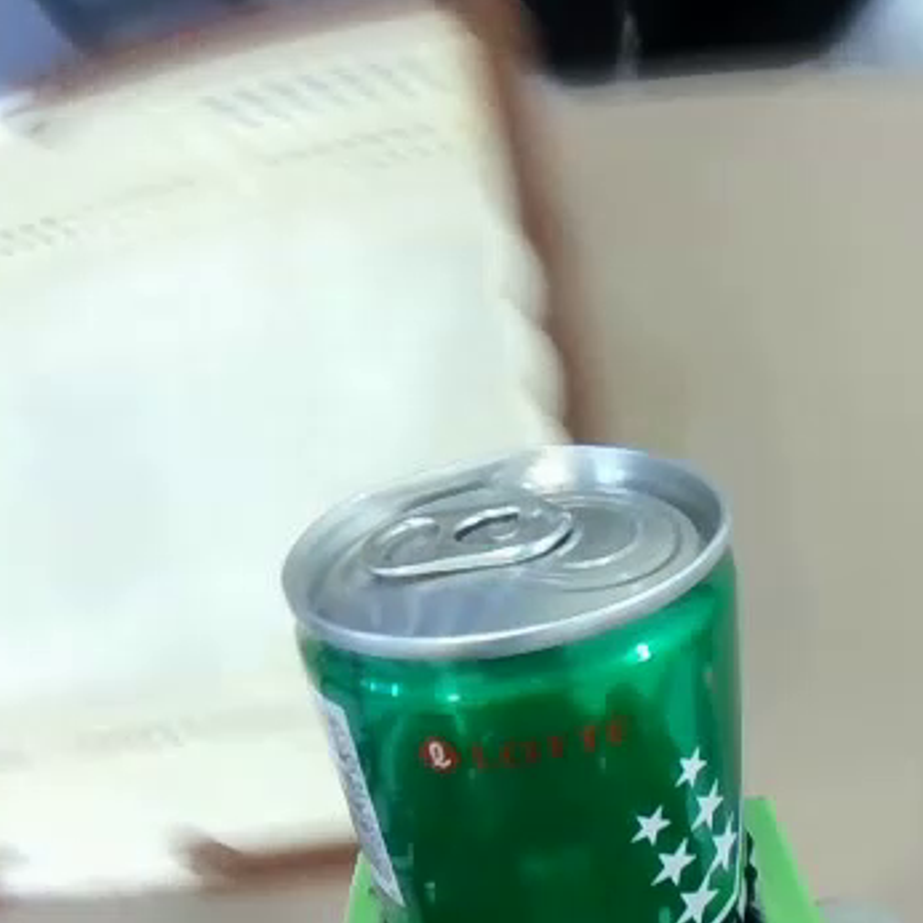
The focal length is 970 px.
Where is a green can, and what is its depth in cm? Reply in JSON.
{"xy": [524, 620], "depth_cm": 10.2}
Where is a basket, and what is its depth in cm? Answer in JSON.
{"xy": [20, 393], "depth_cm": 44.2}
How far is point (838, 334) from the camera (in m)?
0.454
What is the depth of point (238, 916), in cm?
50.9
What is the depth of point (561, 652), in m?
0.101
